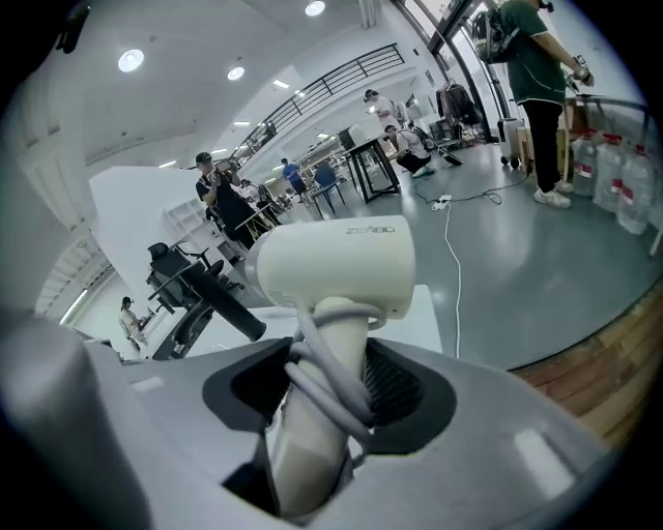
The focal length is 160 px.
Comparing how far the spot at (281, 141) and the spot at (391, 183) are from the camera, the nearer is the spot at (391, 183).
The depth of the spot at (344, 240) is 0.3 feet.
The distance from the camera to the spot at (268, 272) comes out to 0.3 feet.
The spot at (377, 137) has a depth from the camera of 4.7 feet.
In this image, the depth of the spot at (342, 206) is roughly 8.3 feet.
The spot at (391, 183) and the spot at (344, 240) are 8.7 feet apart.
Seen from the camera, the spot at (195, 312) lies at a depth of 0.6 feet.
